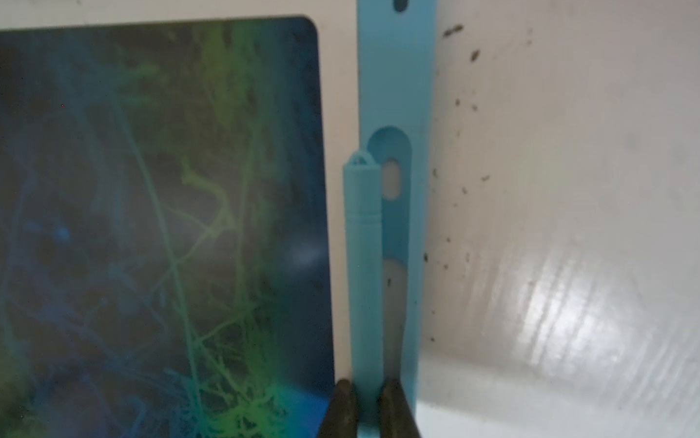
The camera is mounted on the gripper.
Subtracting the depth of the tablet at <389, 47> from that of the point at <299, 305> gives 0.03m.
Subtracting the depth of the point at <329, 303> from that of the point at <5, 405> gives 0.05m.
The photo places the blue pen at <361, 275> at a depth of 0.08m.
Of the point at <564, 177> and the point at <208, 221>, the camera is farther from the point at <208, 221>.
